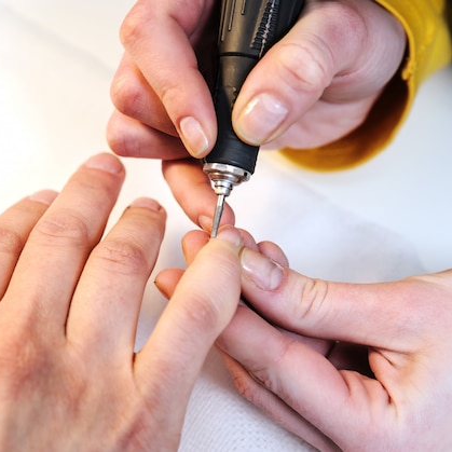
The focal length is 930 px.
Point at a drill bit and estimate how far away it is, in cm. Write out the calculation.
Position in the image: (218, 215)
Endpoints: (213, 237), (222, 193)
Span in the image = sqrt((222 - 213)^2 + (237 - 193)^2) = 45 px
Real span: about 1.3 cm
Depth = focal length * real span / span in the image = 930 * 1.3 / 45 = 26.9 cm
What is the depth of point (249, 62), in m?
0.264
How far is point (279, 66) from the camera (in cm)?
25.8
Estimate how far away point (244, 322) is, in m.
0.253
